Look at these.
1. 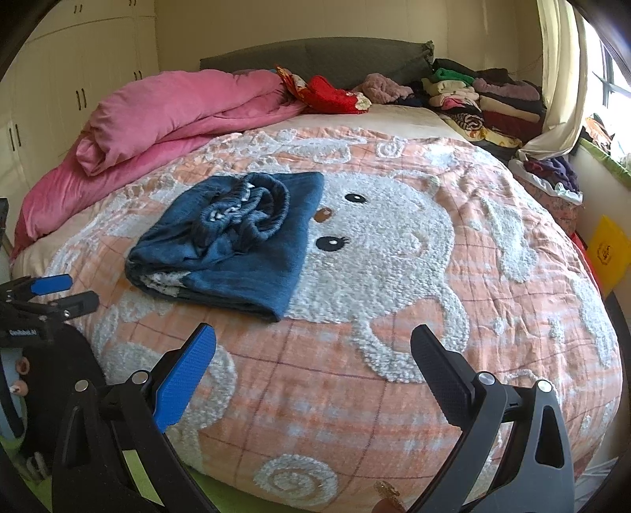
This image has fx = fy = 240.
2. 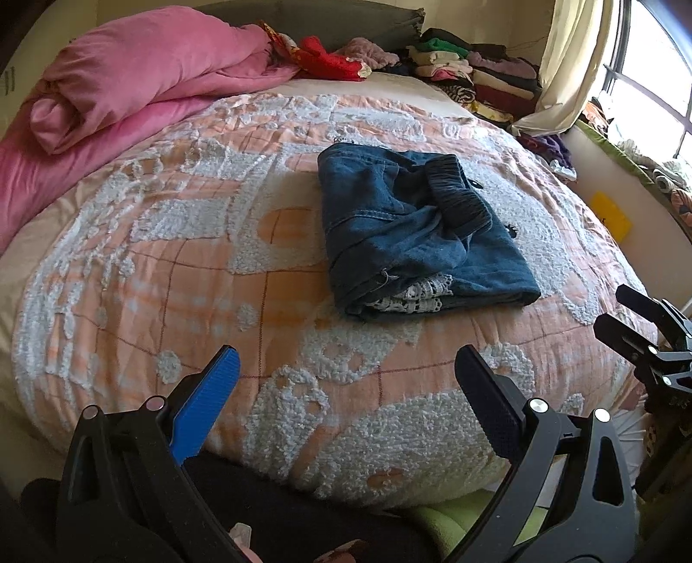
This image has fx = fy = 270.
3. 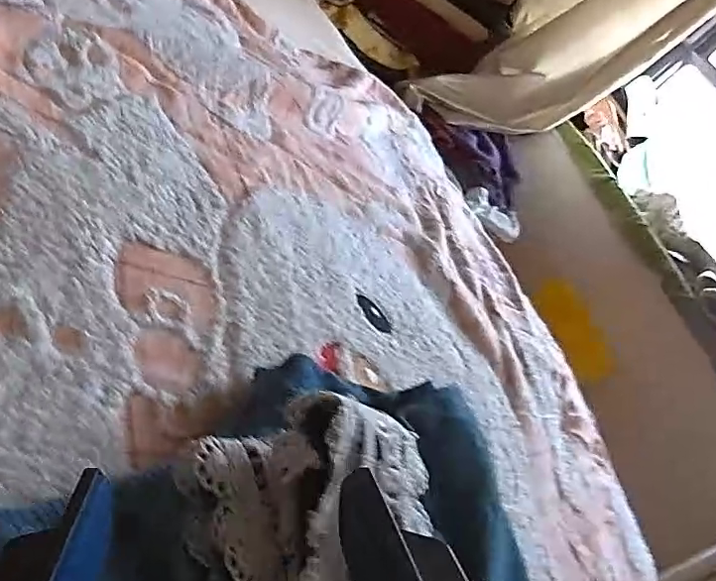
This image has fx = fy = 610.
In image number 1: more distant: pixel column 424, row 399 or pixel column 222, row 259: Pixel column 222, row 259.
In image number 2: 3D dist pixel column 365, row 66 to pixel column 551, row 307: 45.3 inches.
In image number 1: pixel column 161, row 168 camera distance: 22.6 inches.
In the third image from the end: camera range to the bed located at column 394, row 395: 5.6 inches.
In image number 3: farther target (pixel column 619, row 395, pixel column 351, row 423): Pixel column 619, row 395.
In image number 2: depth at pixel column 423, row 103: 29.4 inches.
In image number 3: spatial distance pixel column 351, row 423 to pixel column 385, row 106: 25.7 inches.
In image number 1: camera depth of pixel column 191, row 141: 25.9 inches.
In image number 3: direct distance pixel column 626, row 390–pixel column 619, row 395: 1.0 inches.
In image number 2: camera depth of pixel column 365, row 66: 34.6 inches.
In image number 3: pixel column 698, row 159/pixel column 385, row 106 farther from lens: Pixel column 698, row 159.
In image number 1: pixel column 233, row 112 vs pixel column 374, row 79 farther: Pixel column 374, row 79.
